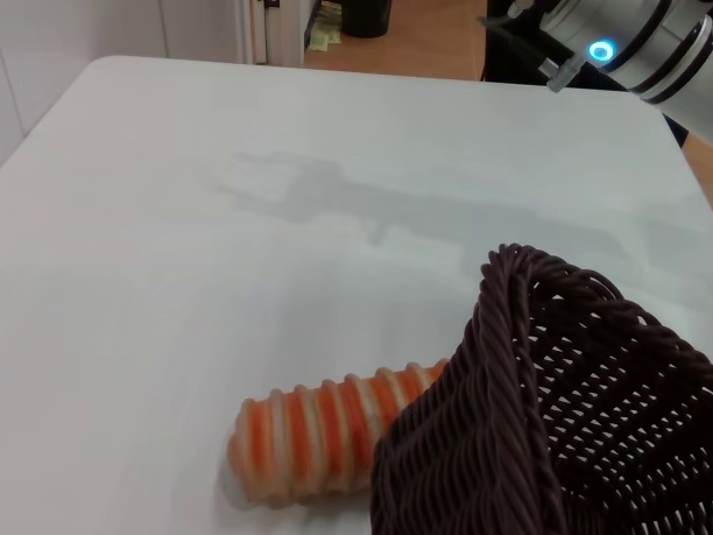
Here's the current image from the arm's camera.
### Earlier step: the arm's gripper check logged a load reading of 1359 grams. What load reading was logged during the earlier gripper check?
The gripper check logged a load reading of 1359 grams.

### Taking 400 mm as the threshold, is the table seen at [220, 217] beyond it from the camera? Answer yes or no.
Yes

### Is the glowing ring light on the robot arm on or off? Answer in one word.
On

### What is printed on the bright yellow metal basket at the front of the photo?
The basket is dark brown and woven, not bright yellow metal, and it has no visible print.

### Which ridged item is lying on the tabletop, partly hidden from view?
An orange and cream ridged roll-shaped object

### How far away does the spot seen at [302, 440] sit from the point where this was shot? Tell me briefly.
404 mm or so.

